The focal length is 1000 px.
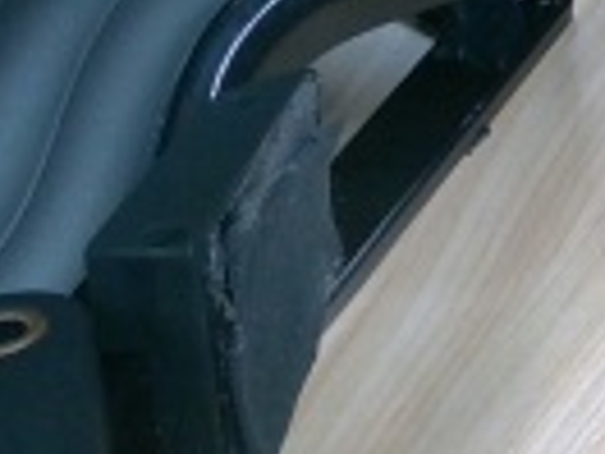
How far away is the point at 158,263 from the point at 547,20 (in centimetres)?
28.1

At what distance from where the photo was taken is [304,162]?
0.328ft

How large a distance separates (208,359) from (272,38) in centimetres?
14.4

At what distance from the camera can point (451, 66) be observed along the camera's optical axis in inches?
12.82

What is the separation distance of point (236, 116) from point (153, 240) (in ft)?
0.08

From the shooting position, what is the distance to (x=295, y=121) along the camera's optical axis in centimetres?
10.0

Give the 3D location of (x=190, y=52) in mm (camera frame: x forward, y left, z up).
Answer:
(216, 22, 37)

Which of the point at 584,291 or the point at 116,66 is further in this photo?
the point at 584,291

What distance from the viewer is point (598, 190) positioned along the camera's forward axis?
1.005 ft

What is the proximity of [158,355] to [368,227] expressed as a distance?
0.732 feet

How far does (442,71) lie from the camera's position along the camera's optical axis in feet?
1.06

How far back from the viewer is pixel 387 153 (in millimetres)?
312

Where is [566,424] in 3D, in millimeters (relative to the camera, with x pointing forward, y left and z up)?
(273, -73, -55)

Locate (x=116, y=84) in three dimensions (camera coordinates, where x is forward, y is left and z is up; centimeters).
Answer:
(21.4, 3.6, 2.9)

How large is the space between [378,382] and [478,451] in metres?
0.03

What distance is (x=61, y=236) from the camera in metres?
0.20

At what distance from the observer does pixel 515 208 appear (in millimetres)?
307

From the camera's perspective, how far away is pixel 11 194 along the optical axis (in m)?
0.20
